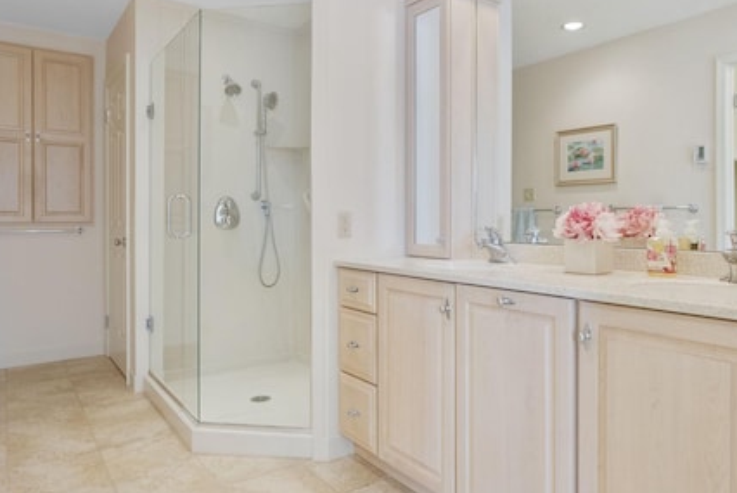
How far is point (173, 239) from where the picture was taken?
3.26 m

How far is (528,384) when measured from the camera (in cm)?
145

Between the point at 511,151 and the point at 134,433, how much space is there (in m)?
2.34

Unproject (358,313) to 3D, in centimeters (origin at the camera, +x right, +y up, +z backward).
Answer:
(-4, -29, -220)

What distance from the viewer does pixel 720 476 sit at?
1035mm

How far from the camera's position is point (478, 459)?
1634 mm

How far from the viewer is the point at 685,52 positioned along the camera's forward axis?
1662mm

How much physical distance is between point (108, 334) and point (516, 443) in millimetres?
3705

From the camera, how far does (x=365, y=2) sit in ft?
7.92

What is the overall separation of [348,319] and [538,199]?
3.18 ft

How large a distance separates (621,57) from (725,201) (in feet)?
2.15

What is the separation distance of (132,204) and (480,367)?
8.78ft

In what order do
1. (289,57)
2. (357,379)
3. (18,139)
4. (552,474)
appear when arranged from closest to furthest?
(552,474) → (357,379) → (289,57) → (18,139)

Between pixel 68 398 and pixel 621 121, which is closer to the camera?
pixel 621 121

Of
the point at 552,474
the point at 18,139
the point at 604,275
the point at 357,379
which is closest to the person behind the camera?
the point at 552,474

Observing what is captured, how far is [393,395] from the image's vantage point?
201 cm

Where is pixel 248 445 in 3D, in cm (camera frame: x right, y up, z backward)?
(-55, -92, -243)

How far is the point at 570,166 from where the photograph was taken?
6.57ft

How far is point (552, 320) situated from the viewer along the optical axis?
1376 millimetres

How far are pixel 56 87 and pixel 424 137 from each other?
3.08 m

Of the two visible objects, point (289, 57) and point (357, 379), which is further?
point (289, 57)

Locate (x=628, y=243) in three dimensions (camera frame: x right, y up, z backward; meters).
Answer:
(0.96, 0.01, -1.83)
